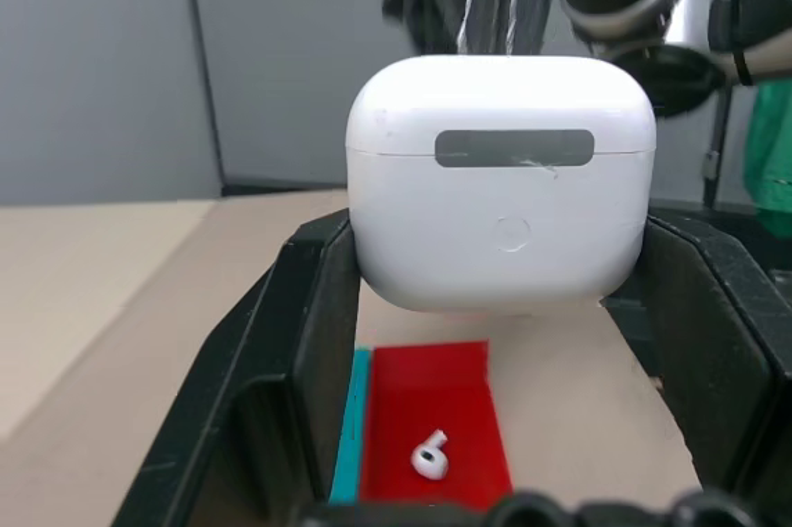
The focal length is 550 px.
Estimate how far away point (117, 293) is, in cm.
53.6
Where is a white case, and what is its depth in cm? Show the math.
Position in the image: (488, 209)
Edges: (348, 181), (649, 186)
Span in the image = sqrt((649 - 348)^2 + (186 - 181)^2) = 301 px
Real span: about 4.8 cm
Distance = focal length * real span / span in the image = 550 * 4.8 / 301 = 8.8 cm
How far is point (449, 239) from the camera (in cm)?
8.7
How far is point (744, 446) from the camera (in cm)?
6.2
